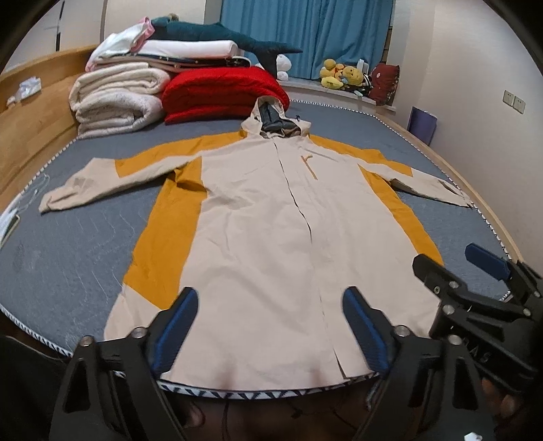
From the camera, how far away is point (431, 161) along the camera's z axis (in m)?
0.852

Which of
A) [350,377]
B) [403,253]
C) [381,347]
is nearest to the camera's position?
[381,347]

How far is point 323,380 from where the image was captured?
20.1 centimetres

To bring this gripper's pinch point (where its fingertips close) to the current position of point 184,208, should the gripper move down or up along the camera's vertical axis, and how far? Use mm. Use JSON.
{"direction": "up", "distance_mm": 80}

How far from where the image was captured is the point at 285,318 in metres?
0.256

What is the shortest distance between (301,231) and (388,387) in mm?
328

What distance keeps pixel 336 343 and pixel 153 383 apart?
0.244 meters

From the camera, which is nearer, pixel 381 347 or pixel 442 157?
pixel 381 347

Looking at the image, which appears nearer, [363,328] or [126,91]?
[363,328]

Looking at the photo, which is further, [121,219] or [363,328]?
[121,219]

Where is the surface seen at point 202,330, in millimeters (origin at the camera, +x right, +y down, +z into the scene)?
(-86, 126, 235)

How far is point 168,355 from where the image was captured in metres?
0.069

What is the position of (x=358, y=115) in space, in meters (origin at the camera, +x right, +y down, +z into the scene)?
(0.635, -0.832, 1.251)

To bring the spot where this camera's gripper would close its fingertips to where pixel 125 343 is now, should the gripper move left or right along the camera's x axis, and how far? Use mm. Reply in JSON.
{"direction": "left", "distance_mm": 59}

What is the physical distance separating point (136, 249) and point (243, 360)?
0.246 m

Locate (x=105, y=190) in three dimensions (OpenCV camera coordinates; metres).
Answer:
(-0.425, -0.103, 0.410)

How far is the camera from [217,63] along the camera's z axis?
2.362 ft

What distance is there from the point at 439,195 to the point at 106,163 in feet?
3.720

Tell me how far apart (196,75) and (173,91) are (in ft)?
0.396

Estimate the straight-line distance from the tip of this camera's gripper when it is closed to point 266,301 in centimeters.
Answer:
15.4

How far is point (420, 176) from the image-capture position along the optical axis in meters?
0.648

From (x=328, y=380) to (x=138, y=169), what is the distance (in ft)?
2.077

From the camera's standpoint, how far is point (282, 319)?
256mm

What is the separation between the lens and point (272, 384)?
0.198 meters

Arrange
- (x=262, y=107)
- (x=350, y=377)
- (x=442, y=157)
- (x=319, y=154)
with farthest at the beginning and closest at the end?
1. (x=442, y=157)
2. (x=262, y=107)
3. (x=319, y=154)
4. (x=350, y=377)

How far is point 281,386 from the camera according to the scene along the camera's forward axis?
7.75 inches

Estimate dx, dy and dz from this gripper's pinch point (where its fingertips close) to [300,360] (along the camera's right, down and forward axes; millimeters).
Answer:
(37, 123, 88)
